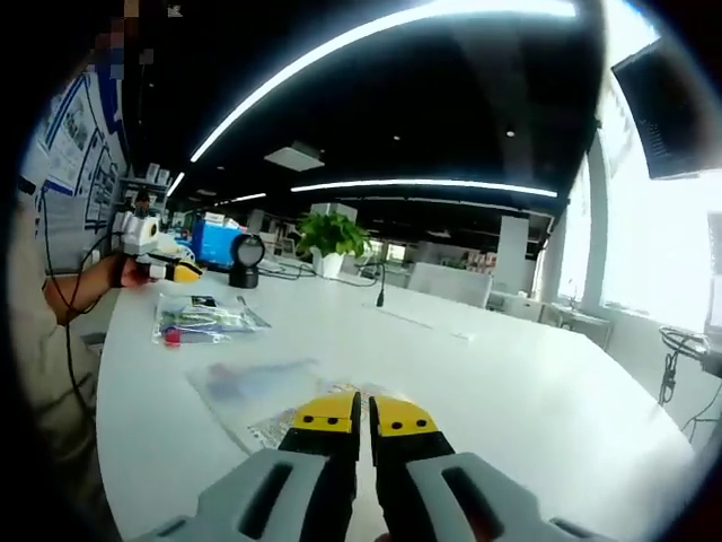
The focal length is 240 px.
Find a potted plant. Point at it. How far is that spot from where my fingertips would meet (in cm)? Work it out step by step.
Where the fingertips would meet: at (394, 376), depth ≈ 12.8 cm
Potted plant: at (332, 236), depth ≈ 103.1 cm
Forward = object depth - fingertip depth = 103.1 - 12.8 = 90.3 cm
Right of the fingertips ≈ -19.9 cm
Down from the fingertips ≈ -24.0 cm
Straight-line distance = √(forward² + right² + down²) = √(90.3² + (-19.9)² + (-24.0)²) = 95.5 cm
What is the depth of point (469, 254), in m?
5.088
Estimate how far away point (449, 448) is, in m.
0.061
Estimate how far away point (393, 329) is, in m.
0.448
